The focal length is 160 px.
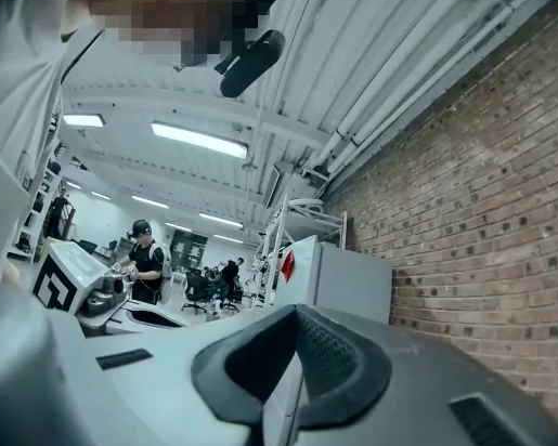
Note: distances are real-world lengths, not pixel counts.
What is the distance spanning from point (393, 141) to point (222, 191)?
10.230 feet

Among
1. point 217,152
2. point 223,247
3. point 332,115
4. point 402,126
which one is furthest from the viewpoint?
point 223,247

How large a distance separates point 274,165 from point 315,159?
664 millimetres

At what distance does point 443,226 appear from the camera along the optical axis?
0.603 metres

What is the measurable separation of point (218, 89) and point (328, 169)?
58.62 inches

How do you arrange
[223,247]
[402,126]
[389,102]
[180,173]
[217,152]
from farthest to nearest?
[223,247] > [180,173] > [217,152] > [402,126] > [389,102]

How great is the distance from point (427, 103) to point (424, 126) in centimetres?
19.8

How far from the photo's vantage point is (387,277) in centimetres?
78.7

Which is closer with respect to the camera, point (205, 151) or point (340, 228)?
point (340, 228)

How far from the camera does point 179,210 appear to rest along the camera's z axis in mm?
4066

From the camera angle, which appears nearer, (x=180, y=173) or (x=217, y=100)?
(x=217, y=100)

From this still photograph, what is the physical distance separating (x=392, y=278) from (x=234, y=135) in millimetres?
2373

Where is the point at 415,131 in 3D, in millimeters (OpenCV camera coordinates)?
(987, -688, 878)

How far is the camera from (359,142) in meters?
1.234

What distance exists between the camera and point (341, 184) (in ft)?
6.243

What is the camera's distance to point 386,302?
74.1cm

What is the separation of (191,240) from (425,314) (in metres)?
5.090

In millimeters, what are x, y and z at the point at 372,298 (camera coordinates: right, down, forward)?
(480, 396, 727)

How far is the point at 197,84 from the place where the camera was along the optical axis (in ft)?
4.569

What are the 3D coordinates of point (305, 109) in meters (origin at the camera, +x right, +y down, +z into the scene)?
(0.250, -1.187, 1.505)

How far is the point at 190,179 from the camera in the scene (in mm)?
3292

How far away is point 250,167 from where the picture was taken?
198.9 centimetres

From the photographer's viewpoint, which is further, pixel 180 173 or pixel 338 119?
pixel 180 173
